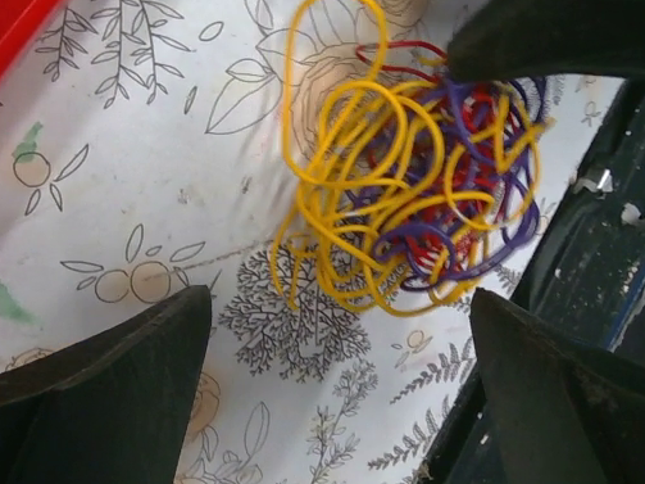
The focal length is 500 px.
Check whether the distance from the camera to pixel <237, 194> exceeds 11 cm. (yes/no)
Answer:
yes
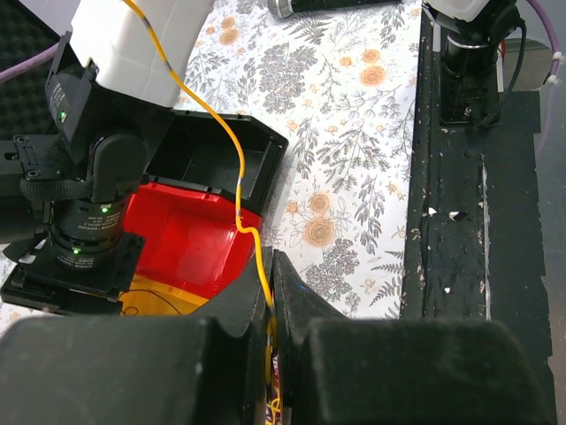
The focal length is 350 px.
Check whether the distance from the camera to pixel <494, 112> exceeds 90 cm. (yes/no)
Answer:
no
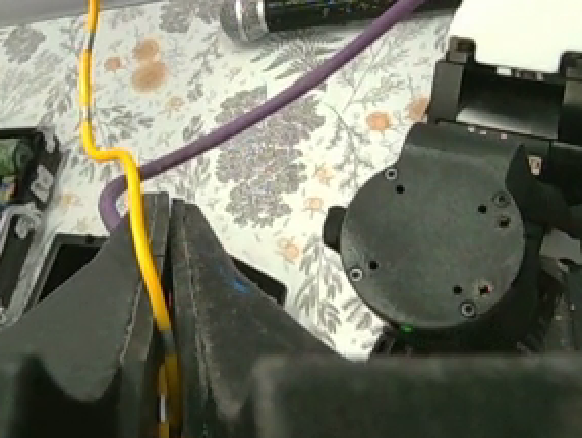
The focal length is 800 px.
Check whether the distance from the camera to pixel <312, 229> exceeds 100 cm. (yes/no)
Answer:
no
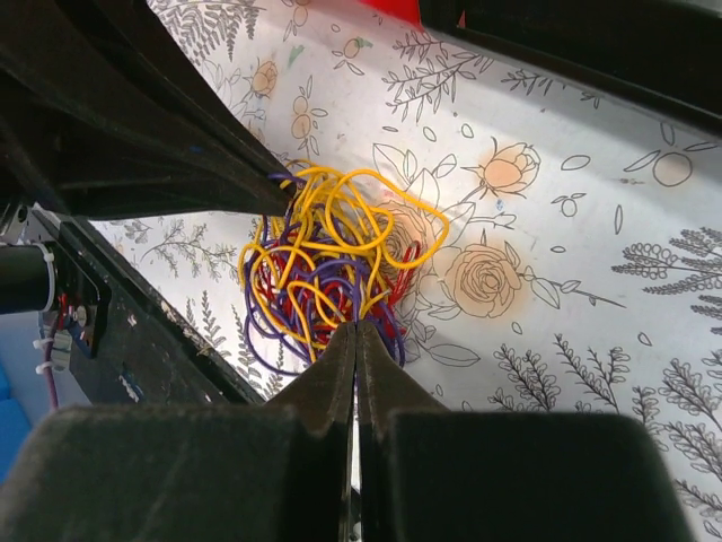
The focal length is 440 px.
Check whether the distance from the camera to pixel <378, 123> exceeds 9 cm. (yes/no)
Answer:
yes
